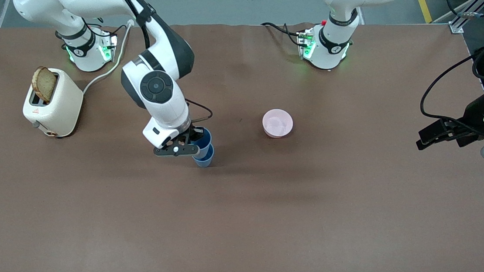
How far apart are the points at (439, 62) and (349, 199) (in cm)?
80.0
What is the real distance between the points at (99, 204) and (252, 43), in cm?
97.3
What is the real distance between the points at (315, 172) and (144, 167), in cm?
66.7
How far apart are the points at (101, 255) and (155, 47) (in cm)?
75.3
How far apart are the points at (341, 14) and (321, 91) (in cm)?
31.7
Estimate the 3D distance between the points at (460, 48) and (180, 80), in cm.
128.7
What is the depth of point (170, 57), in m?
0.640
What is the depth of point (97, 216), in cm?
107.3
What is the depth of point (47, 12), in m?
0.974
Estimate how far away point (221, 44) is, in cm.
133.1
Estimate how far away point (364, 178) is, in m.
1.101
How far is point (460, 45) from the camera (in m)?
1.328
